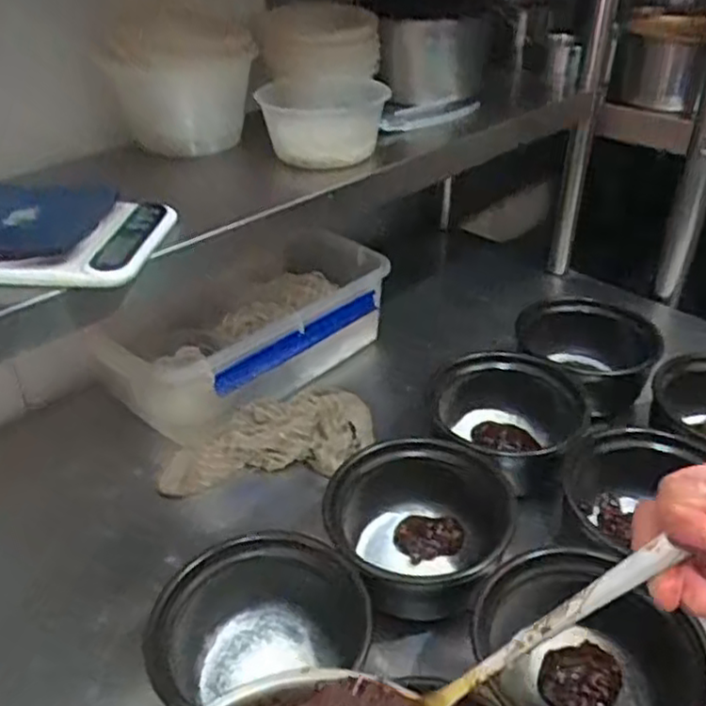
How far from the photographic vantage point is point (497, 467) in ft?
2.246

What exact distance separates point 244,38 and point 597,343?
581mm

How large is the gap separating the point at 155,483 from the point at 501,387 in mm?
413

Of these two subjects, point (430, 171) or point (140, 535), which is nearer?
point (140, 535)

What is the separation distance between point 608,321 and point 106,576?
673 millimetres

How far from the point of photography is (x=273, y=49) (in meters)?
0.802

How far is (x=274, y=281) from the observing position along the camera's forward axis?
1.035 m

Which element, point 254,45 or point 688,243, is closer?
point 254,45

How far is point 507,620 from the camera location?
661mm

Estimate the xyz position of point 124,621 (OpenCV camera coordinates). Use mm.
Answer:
(-210, 248, 640)

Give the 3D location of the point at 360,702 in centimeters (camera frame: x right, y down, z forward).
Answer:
(0.3, 15.8, 31.4)

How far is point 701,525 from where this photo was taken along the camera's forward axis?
0.289 m

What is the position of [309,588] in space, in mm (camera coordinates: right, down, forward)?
(-39, 212, 624)

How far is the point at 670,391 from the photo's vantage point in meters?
0.822

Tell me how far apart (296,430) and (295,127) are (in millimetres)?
341

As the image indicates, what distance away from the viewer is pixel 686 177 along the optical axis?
1.083 metres

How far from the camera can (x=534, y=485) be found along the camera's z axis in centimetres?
72.3

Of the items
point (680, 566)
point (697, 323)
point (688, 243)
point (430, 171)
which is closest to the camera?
point (680, 566)

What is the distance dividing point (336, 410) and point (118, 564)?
0.304 metres

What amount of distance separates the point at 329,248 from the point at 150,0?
0.384 meters

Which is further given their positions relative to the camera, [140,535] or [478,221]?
[478,221]

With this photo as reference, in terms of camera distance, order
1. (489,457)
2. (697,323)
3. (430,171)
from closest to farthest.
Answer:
(489,457) → (430,171) → (697,323)

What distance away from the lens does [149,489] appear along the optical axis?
756mm
